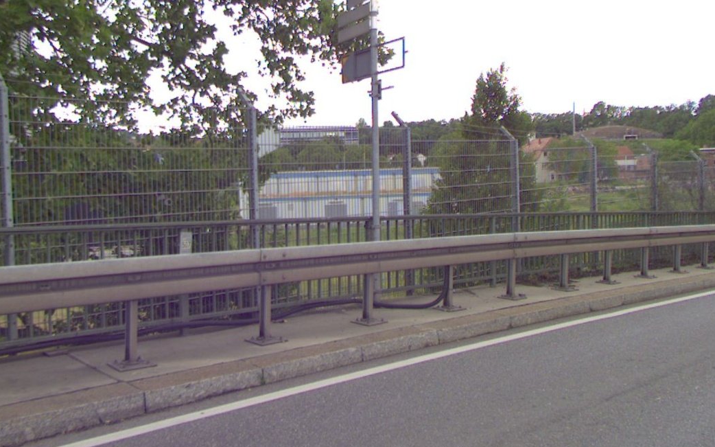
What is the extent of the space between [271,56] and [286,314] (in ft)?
67.3

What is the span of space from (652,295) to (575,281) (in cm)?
102

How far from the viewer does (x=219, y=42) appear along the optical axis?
32.6ft

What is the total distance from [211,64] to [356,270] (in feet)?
12.3

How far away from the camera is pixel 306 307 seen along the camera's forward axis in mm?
30770

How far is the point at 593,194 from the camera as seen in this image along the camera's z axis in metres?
12.3

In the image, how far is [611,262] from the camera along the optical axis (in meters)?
10.9

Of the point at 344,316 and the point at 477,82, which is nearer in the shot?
the point at 477,82

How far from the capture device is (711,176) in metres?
16.2

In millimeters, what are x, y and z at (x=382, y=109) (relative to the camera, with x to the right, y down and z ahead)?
(306, -1392, 8630)

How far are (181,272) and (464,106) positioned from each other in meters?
10.2

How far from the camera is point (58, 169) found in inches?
245

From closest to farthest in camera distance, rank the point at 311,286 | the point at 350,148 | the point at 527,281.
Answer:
the point at 311,286, the point at 350,148, the point at 527,281

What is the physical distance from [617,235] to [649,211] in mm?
2916

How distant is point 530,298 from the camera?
8.66 metres

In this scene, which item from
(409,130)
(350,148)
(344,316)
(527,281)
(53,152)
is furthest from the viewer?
(344,316)

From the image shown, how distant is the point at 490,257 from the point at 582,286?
2226 millimetres

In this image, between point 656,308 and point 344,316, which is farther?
point 344,316

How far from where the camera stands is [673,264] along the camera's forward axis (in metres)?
13.4

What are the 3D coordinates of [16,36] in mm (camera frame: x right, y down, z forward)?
(-4058, -2130, 7627)

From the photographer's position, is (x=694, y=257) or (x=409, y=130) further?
(x=694, y=257)

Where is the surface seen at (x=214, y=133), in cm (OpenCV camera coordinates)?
(-259, -156, 1203)

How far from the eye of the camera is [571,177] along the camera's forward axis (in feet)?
38.6
